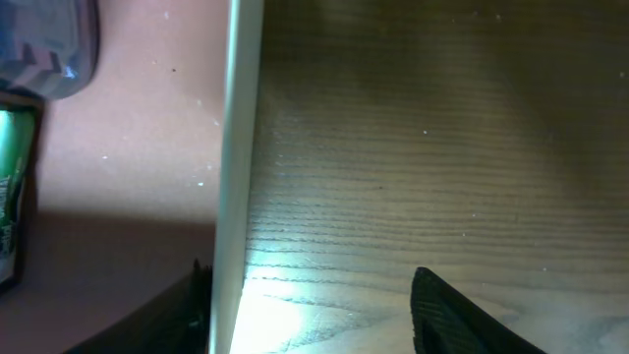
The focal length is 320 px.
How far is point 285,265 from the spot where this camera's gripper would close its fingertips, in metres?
0.089

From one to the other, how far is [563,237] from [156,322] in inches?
8.97

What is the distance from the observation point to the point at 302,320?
0.188 m

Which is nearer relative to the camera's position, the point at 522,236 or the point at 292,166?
the point at 292,166

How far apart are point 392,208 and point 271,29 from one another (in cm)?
11.4

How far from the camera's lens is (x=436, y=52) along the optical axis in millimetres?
167

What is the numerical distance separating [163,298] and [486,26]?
0.190 m

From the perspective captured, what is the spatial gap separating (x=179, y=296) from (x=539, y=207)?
0.666 feet

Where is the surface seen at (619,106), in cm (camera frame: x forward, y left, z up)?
(18.2, -17.7, 3.9)

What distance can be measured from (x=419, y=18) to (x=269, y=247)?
5.70 inches

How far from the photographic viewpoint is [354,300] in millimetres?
189

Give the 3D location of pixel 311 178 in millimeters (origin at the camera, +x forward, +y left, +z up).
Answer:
(173, 0, -2)

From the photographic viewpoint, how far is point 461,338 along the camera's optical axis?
0.065m

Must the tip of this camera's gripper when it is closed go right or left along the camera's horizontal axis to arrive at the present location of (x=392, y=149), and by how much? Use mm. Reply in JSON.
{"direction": "right", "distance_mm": 44}

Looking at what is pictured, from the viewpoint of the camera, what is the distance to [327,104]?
167 millimetres

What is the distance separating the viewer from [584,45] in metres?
0.173

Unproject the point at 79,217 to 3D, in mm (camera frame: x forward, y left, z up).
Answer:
(165, 122, -22)

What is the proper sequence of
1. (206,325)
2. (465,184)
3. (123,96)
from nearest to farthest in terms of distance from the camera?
(206,325) < (123,96) < (465,184)

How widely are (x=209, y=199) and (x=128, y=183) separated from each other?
0.138 ft

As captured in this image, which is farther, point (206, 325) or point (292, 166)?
point (292, 166)

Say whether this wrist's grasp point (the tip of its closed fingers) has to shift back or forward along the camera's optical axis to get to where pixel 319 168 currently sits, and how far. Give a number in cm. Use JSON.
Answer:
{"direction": "forward", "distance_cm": 7.8}

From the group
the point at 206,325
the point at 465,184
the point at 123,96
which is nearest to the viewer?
the point at 206,325

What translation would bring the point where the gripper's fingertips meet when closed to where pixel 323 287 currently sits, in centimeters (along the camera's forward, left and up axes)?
(9.1, -0.7, -3.0)

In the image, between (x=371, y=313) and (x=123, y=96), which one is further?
(x=371, y=313)

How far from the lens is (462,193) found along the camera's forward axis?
0.183m

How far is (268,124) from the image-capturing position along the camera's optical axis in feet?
0.543

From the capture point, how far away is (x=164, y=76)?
15.6cm
